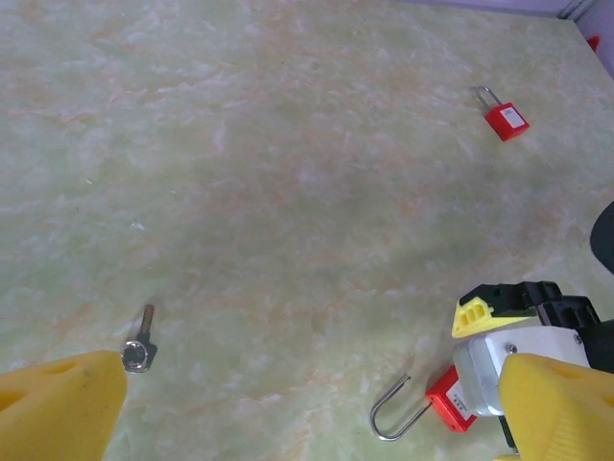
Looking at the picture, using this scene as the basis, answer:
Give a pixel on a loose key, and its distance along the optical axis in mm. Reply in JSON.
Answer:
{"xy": [141, 348], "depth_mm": 292}

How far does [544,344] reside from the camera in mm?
218

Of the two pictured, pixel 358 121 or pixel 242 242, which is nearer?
pixel 242 242

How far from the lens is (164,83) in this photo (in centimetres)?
40.6

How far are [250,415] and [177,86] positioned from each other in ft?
1.10

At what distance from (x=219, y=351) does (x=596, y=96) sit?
72.4 cm

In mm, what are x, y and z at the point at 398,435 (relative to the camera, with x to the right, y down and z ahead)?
(78, 174, 317)

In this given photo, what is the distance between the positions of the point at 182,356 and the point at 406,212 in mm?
270

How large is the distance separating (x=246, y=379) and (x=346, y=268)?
0.14 m

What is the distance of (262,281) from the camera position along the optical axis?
1.126 feet

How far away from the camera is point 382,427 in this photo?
31.7cm

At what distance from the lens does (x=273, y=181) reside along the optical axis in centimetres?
39.1

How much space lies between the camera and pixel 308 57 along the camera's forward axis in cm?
48.3

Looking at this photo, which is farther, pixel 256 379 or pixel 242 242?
pixel 242 242

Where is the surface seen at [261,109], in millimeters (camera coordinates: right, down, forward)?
(-52, -136, 426)

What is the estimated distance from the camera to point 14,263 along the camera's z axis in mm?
295

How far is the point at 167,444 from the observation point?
273 mm
